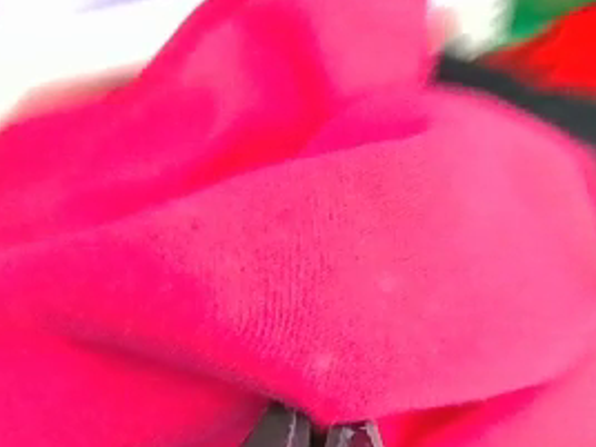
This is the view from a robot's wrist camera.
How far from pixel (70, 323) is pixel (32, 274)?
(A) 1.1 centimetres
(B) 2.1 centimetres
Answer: A
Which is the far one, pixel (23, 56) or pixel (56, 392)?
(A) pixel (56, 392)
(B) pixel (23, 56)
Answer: B
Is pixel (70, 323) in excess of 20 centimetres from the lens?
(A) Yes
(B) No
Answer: B
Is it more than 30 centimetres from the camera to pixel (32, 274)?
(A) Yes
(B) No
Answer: B
